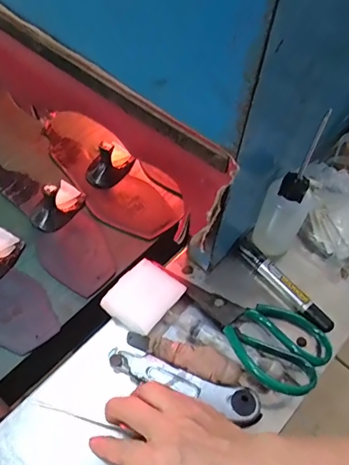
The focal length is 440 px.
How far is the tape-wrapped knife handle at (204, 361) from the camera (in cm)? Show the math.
Edges: (129, 331), (264, 391)
Real span across the line of sight ≈ 14.7 cm
Span in the image = √((264 - 129)² + (391 - 331)²) = 148 px
Depth = focal length × real span / span in the image = 440 × 14.7 / 148 = 43.7 cm
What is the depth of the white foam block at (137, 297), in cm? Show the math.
Edges: (164, 270), (118, 321)
Real span across the line of sight ≈ 7.3 cm
Span in the image = √((164 - 118)² + (321 - 270)²) = 69 px
Depth = focal length × real span / span in the image = 440 × 7.3 / 69 = 46.6 cm
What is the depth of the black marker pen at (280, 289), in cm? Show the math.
Edges: (238, 242), (329, 332)
Real span across the line of sight ≈ 14.2 cm
Span in the image = √((329 - 238)² + (332 - 242)²) = 128 px
Depth = focal length × real span / span in the image = 440 × 14.2 / 128 = 48.8 cm
